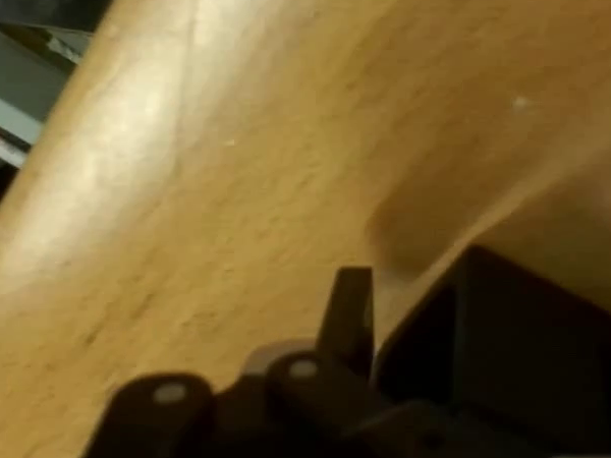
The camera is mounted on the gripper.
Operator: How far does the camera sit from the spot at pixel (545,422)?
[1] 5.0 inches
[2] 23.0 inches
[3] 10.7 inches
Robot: 1
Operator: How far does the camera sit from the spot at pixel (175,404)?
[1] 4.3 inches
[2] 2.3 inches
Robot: 1
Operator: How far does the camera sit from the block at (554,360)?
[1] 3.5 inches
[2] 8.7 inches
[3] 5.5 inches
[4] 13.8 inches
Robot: 3
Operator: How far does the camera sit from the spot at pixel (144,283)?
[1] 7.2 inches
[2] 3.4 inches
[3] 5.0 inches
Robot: 1
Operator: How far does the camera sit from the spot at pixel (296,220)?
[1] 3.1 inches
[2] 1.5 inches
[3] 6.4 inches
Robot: 3
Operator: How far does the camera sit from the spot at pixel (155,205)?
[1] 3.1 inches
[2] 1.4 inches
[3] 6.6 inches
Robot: 3
